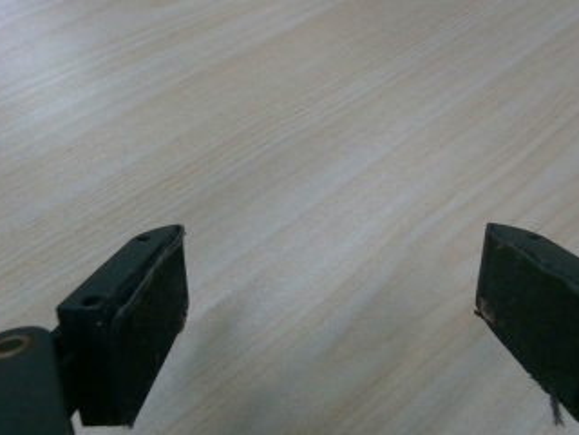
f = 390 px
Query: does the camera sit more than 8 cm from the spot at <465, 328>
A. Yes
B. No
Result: A
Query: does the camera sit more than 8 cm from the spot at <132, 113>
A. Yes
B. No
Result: A
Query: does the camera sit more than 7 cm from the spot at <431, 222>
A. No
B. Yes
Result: B
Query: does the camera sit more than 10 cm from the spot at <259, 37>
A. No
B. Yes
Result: B
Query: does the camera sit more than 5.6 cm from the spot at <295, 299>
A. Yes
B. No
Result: A
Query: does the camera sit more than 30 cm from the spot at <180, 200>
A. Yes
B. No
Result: B
